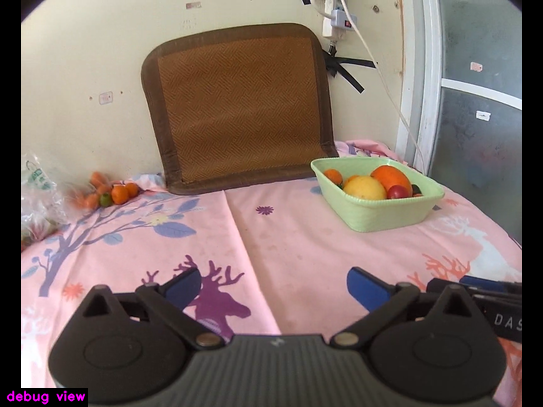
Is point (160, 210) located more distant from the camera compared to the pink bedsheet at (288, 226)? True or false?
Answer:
True
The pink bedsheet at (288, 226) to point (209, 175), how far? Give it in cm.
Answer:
23.9 cm
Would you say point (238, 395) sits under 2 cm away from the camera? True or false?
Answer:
False
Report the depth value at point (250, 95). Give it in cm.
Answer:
42.2 cm
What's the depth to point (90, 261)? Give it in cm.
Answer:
22.3 cm
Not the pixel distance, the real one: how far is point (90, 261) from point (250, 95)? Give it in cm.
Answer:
40.5 cm
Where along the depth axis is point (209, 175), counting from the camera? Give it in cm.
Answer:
45.6 cm
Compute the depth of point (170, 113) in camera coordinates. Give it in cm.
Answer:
39.5 cm
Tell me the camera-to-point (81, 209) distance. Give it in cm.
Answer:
33.4 cm
